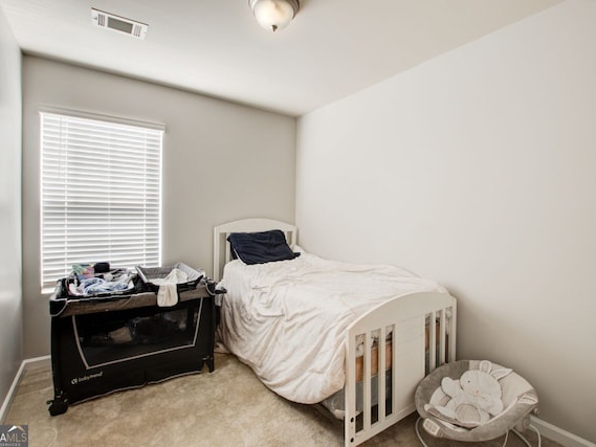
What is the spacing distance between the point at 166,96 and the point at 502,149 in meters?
2.85

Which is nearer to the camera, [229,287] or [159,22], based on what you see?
[159,22]

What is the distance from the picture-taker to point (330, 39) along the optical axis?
206cm

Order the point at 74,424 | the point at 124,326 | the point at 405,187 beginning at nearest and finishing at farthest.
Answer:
1. the point at 74,424
2. the point at 124,326
3. the point at 405,187

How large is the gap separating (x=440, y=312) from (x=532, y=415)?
75cm

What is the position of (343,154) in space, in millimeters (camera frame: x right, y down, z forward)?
(471, -721, 3155)

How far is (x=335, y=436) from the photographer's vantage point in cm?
172

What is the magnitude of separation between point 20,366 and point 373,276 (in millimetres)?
2802

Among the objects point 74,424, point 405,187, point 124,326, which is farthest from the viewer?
point 405,187

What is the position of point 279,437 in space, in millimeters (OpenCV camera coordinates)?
(-106, 1204, 1703)

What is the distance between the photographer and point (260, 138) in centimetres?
350

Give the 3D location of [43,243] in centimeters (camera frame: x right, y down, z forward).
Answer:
(-203, 16, 241)

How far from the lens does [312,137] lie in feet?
11.7

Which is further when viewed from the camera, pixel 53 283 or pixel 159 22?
pixel 53 283

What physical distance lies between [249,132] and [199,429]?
278 centimetres

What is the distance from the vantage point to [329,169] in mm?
3331

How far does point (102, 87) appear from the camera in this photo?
2.60m

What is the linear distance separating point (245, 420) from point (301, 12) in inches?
97.3

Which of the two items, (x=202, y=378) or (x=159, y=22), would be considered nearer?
(x=159, y=22)

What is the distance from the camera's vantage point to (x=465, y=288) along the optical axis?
213 cm

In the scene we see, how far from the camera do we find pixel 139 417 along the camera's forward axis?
185 centimetres

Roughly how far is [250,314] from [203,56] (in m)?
2.04

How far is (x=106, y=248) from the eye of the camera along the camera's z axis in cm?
267
